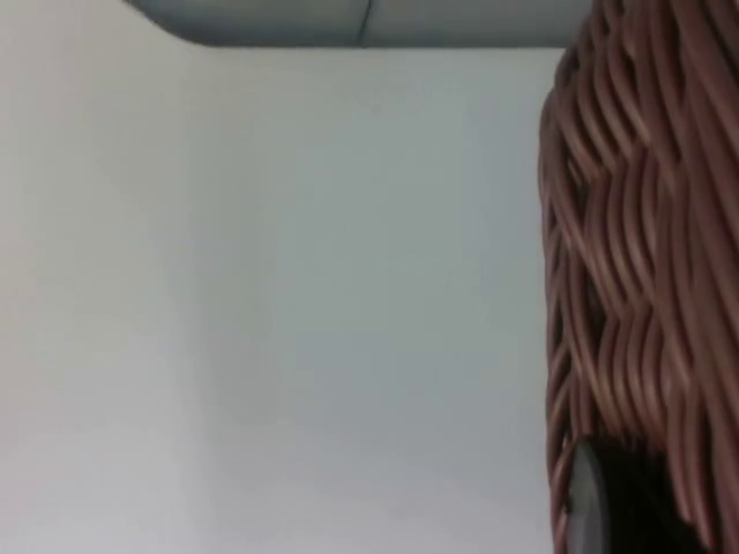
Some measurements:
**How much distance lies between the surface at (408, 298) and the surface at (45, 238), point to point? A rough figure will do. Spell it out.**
Seventeen centimetres

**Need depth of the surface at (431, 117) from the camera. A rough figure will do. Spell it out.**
Thirty-six centimetres

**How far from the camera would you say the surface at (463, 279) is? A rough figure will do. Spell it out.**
Thirty-five centimetres

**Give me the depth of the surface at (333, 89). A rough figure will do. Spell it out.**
Thirty-five centimetres

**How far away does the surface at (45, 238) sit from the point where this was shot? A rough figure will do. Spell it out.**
Thirty-two centimetres

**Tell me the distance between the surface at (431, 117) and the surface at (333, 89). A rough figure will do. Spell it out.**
Five centimetres

